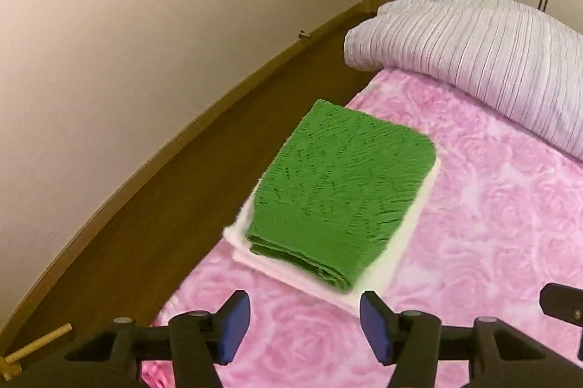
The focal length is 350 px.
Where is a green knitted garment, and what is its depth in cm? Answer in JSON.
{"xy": [338, 189], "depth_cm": 47.0}
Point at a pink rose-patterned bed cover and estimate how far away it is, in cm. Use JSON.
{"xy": [516, 216], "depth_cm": 51.6}
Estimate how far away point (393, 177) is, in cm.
48.6
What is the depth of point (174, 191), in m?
1.232
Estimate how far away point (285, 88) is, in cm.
154.3
